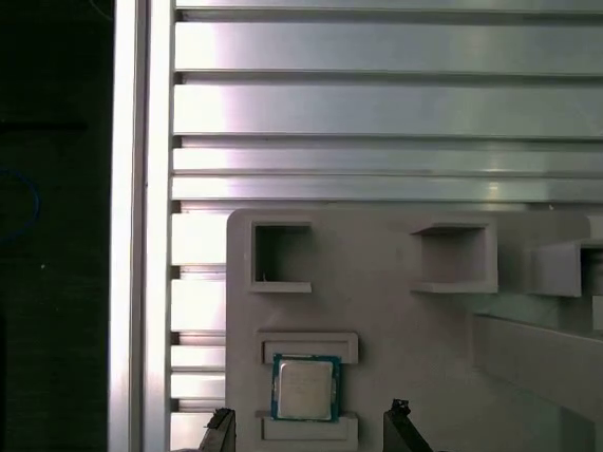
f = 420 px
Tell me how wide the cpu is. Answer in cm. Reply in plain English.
3.8 cm, roughly.

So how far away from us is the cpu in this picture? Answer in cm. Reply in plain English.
23.1 cm, roughly.

